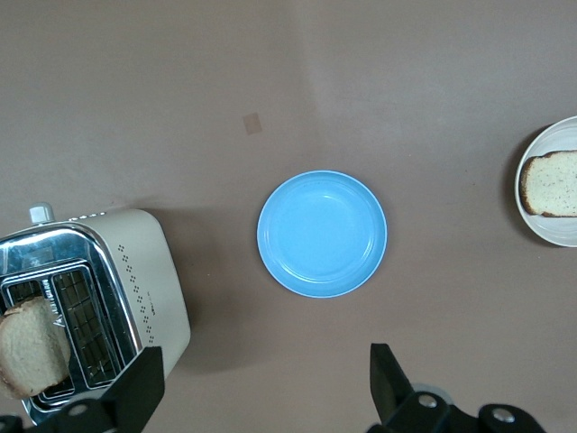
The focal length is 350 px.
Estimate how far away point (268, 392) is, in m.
0.594
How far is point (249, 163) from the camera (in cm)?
54.4
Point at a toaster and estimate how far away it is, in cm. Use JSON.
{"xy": [103, 270], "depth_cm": 38.2}
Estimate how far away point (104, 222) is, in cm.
42.0
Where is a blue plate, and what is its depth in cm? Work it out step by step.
Pixel: (321, 232)
Edges: (257, 234), (386, 234)
Span in the image = 386 − 257 = 129 px
True span ≈ 19.8 cm
Depth = focal length × true span / span in the image = 350 × 19.8 / 129 = 53.7 cm
